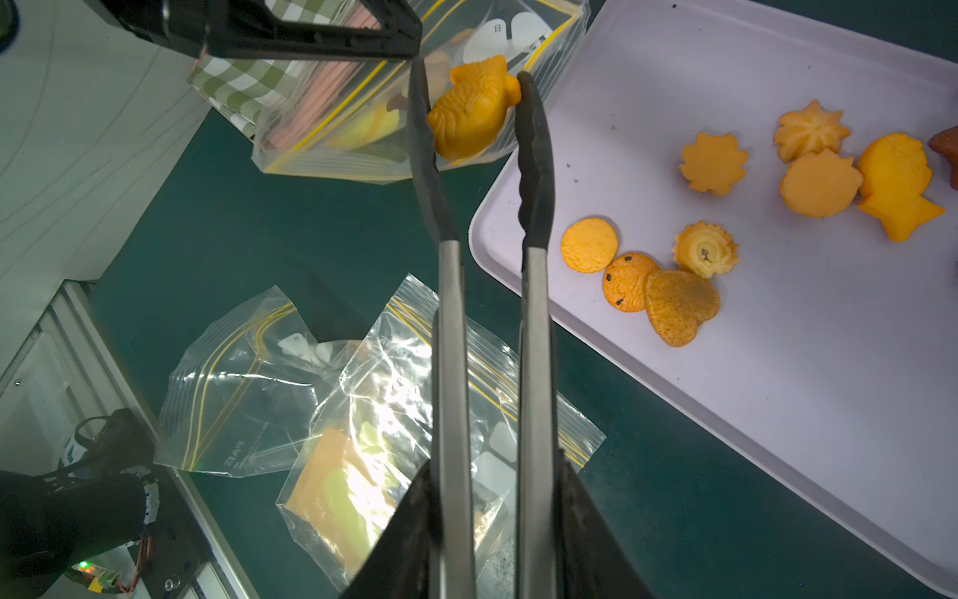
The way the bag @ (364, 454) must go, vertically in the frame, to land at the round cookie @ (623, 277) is up.
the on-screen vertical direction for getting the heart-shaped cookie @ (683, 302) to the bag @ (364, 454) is down
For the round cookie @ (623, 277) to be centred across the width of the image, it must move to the left.
